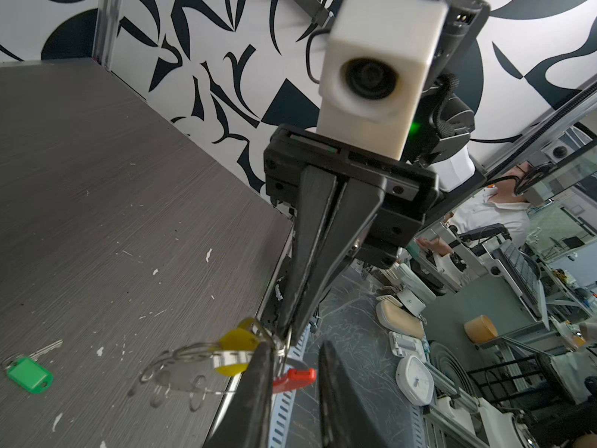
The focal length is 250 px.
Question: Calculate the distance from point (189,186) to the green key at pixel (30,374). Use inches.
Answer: The segment joining point (189,186) and the green key at pixel (30,374) has a length of 16.4 inches.

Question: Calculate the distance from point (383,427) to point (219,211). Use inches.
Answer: The segment joining point (383,427) and point (219,211) has a length of 23.5 inches.

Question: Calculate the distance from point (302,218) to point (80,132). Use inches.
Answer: The segment joining point (302,218) and point (80,132) has a length of 25.3 inches.

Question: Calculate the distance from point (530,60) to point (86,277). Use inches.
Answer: The segment joining point (530,60) and point (86,277) has a length of 36.9 inches.

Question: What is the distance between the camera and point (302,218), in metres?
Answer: Measured from the camera, point (302,218) is 0.127 metres away.

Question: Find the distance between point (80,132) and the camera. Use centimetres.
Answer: The range from the camera to point (80,132) is 52.4 centimetres.

